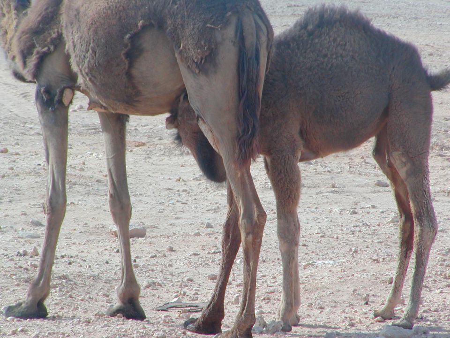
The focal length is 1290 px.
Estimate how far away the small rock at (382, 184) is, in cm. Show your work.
Edges: (374, 182), (389, 185)
True size ≈ 26.2 cm
Size in the image = √((389 - 374)² + (185 - 182)²) = 15 px
Distance from the camera = focal length · true size / size in the image = 1290 · 26.2 / 15 = 2253.2 cm
